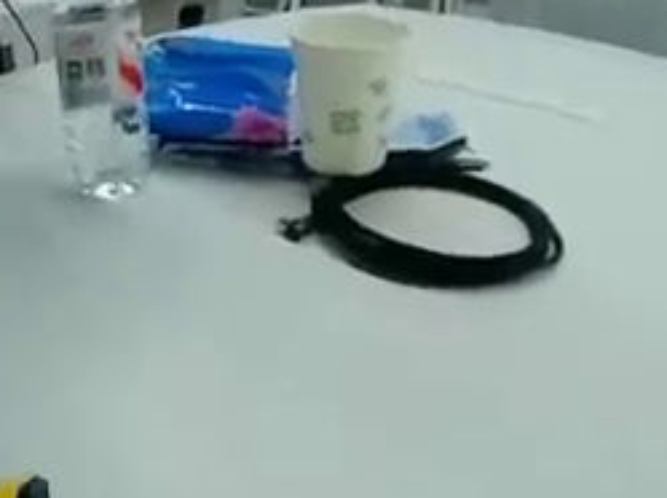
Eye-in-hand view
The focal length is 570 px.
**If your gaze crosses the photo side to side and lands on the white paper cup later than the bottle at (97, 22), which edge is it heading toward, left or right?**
Right.

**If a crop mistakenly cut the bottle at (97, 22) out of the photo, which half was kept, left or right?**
Right.

